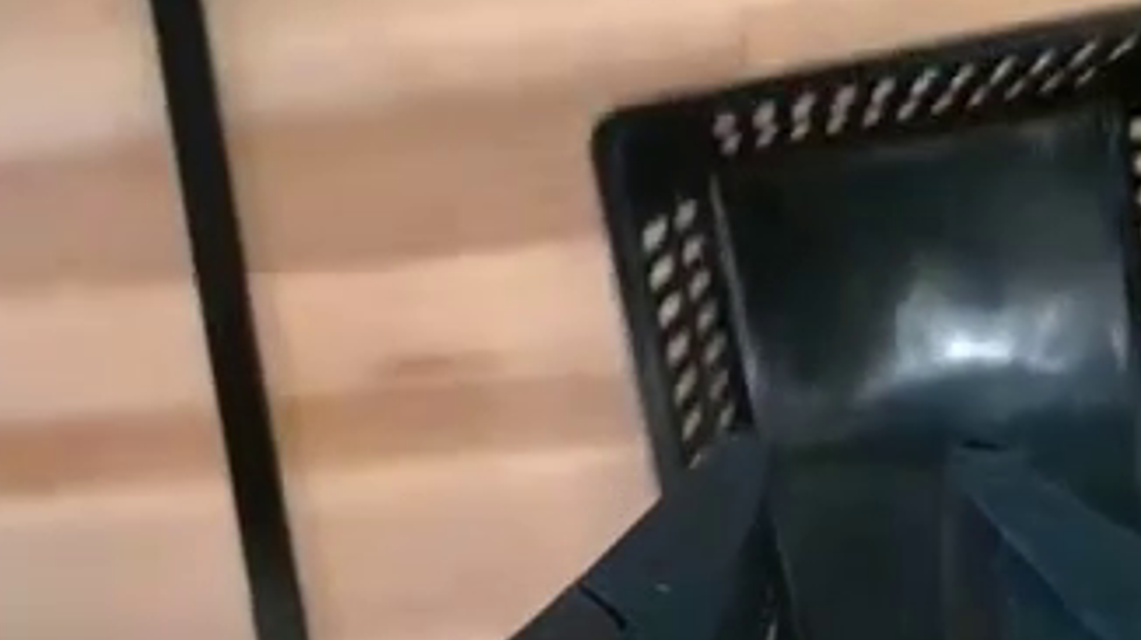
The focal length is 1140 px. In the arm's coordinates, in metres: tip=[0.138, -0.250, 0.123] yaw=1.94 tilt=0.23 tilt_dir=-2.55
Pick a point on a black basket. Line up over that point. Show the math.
Black basket: at (950, 253)
Where the gripper would land: (828, 295)
Offset right in the image ≈ 0.025 m
Offset up in the image ≈ 0.009 m
Image right, in the arm's axes = (cos(yaw), sin(yaw)) = (cos(1.94), sin(1.94)) = (-0.361, 0.933)
Image up, in the arm's axes = (-sin(yaw), cos(yaw)) = (-0.933, -0.361)
Move = offset right · image right + offset up · image up = 0.025 · (-0.361, 0.933) + 0.009 · (-0.933, -0.361) = (-0.017, 0.020) m
Target = tip + move = (0.138, -0.250) + (-0.017, 0.020) = (0.121, -0.230) m
Distance to move = √((-0.017)² + 0.020²) = 0.026 m
Already lined up (within 0.02 m)? 0.026 ≥ 0.02, so no
